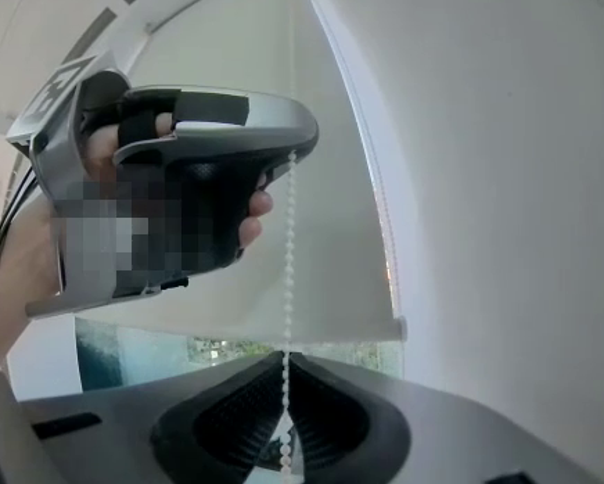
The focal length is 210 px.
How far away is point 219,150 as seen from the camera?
0.109 metres

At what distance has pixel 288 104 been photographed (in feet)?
0.386

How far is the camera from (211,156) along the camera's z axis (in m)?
0.109

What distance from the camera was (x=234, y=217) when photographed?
0.453 feet

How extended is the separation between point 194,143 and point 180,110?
0.068ft

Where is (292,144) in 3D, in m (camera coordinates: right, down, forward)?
(-0.005, -0.061, 0.125)

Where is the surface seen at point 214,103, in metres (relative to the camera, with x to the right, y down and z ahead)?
(-0.048, -0.078, 0.100)

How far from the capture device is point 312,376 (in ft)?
0.208

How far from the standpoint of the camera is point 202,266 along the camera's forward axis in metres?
0.133

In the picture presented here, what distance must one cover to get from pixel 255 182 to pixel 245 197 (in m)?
0.012

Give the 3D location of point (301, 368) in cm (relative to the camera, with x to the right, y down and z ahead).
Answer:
(0.0, 4.5, 6.8)

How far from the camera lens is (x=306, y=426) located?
6.5 cm

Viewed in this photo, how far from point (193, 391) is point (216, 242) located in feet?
0.338

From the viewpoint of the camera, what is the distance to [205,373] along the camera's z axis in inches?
2.48

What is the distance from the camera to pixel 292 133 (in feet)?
0.401
